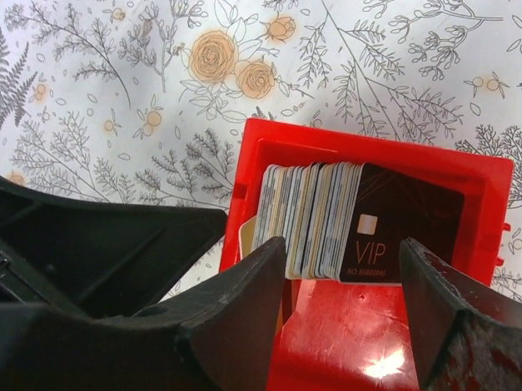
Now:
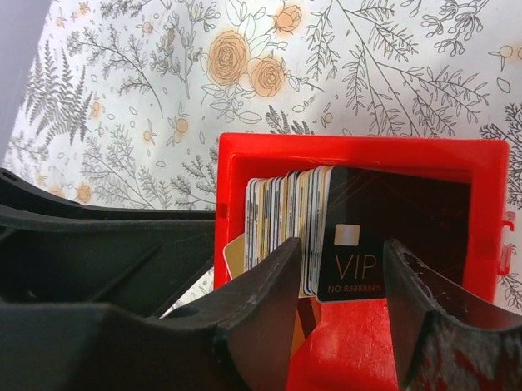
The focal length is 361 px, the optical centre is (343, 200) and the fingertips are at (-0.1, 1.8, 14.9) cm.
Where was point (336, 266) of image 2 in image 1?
[356, 251]
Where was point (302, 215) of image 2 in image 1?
[321, 204]
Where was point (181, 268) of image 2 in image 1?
[185, 250]
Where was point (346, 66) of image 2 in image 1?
[337, 79]
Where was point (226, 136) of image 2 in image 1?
[252, 121]
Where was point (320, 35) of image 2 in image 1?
[313, 47]
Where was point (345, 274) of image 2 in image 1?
[361, 259]
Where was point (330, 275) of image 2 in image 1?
[351, 259]
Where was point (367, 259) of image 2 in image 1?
[378, 247]
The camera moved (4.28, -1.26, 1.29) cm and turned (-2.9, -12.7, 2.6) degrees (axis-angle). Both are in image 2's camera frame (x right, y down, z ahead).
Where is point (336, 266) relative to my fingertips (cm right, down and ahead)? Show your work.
Match in image 1: (356, 251)
Lens distortion: small
With the camera's turn undone = (356, 251) rotated by (2.9, 12.7, -2.6) degrees = (440, 231)
Disparity in x = 440 - 336 = 104 px
Pixels from centre = 440 - 343 = 97 px
Depth = (focal length * move right - pixels from centre * move ahead) / disparity = (361 * 4.28 - 97 * 1.29) / 104 = (1545.08 - 125.13) / 104 = 1419.95 / 104 = 13.7 cm
Right of the camera = (x - centre x) * depth / focal length = (336 - 343) * 13.7 / 361 = -0.3 cm
Down from the camera = (y - centre y) * depth / focal length = (266 - 200) * 13.7 / 361 = 2.5 cm
Offset = (right, down, depth) - fingertips = (-0.3, 2.5, 13.7) - (-0.1, 1.8, 14.9) = (-0.2, 0.7, -1.2) cm
Between the fingers? yes
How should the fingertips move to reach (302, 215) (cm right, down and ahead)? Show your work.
Match in image 1: (321, 204)
Lens distortion: small
With the camera's turn undone = (321, 204) rotated by (2.9, 12.7, -2.6) degrees = (401, 185)
Disparity in x = 401 - 302 = 99 px
Pixels from centre = 401 - 343 = 58 px
Depth = (focal length * move right - pixels from centre * move ahead) / disparity = (361 * 4.28 - 58 * 1.29) / 99 = (1545.08 - 74.82) / 99 = 1470.26 / 99 = 14.9 cm
Right of the camera = (x - centre x) * depth / focal length = (302 - 343) * 14.9 / 361 = -1.7 cm
Down from the camera = (y - centre y) * depth / focal length = (215 - 200) * 14.9 / 361 = 0.6 cm
Offset = (right, down, depth) - fingertips = (-1.7, 0.6, 14.9) - (-0.1, 1.8, 14.9) = (-1.6, -1.2, 0.0) cm
Between the fingers? maybe
